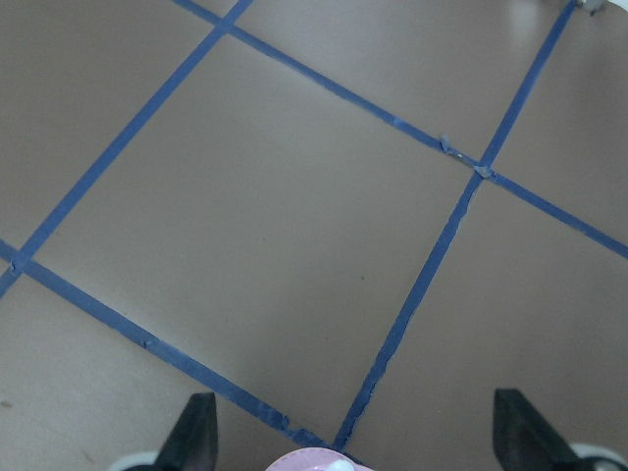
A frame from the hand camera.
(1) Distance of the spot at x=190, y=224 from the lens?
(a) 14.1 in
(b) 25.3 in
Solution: (a)
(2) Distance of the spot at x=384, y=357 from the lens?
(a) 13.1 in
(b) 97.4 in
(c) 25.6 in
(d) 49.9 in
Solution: (a)
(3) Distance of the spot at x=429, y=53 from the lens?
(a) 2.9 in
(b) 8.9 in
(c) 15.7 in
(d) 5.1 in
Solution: (c)
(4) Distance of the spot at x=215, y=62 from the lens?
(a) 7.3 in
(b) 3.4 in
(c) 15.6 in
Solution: (c)
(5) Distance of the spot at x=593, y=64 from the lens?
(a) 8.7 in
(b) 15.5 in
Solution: (b)
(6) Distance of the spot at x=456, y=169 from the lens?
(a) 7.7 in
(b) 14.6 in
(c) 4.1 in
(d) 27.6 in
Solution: (b)
